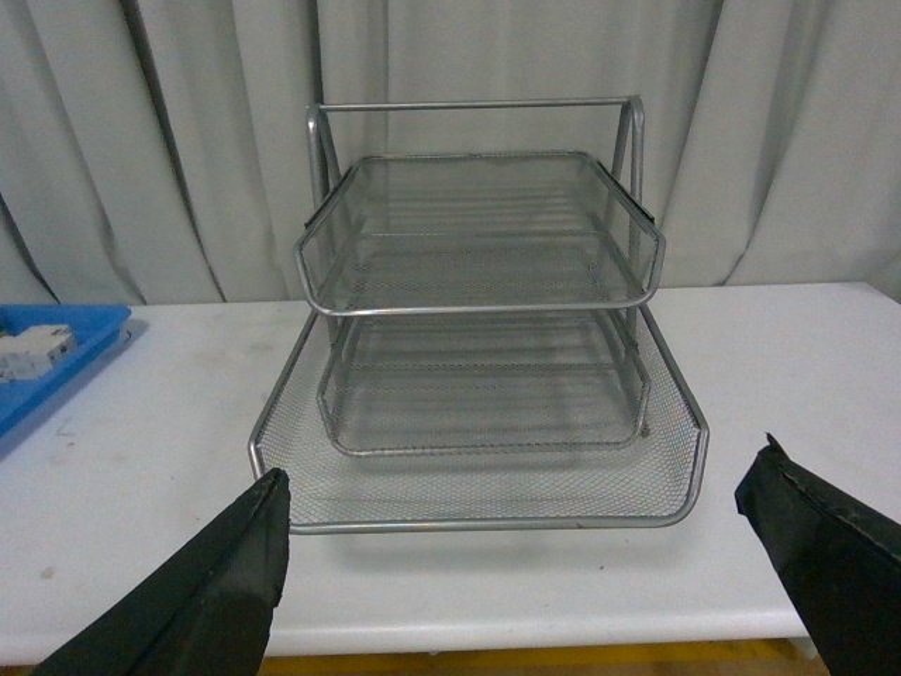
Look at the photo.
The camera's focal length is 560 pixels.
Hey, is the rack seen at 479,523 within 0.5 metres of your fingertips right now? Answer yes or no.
yes
